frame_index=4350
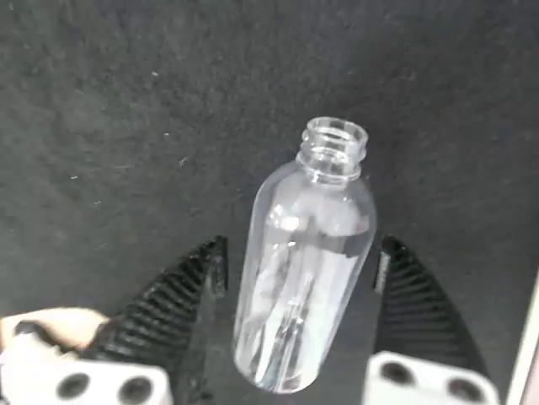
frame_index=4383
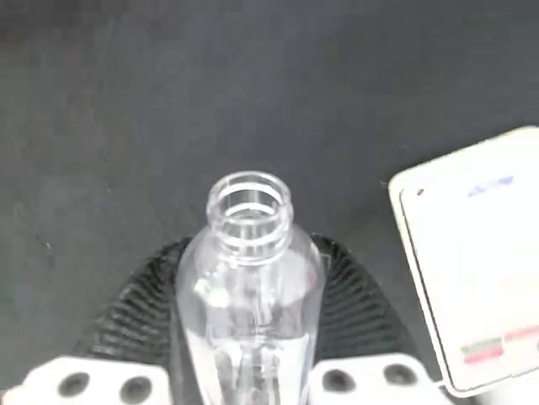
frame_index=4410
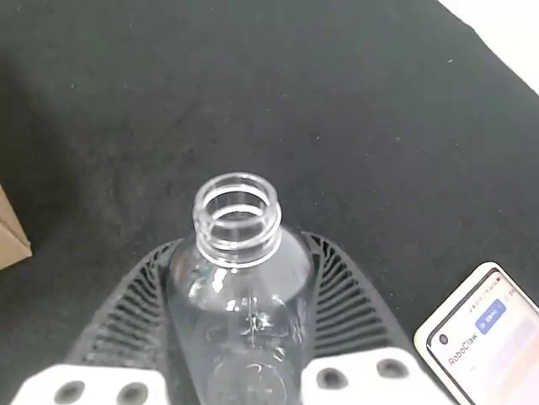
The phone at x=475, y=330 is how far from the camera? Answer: 0.214 m
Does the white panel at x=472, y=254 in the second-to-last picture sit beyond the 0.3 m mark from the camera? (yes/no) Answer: No
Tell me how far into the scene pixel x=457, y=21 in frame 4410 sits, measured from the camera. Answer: 0.334 m
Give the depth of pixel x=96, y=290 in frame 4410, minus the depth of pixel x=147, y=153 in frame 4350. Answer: 0.034 m
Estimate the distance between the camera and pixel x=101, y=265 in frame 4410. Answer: 0.192 m
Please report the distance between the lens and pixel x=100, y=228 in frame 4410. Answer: 0.200 m
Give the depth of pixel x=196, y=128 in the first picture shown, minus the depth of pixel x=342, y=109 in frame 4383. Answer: -0.042 m
